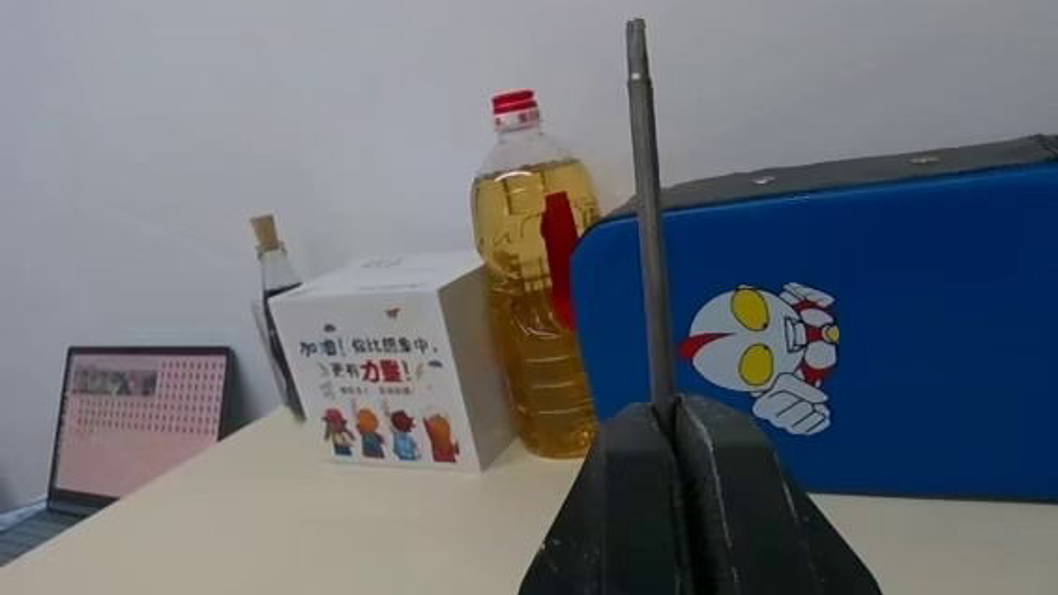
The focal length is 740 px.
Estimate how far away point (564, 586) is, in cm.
6.5
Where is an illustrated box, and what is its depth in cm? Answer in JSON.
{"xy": [396, 360], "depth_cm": 55.5}
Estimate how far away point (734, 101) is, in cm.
51.8
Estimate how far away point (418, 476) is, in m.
0.58
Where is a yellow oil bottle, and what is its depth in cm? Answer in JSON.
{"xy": [532, 300], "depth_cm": 52.8}
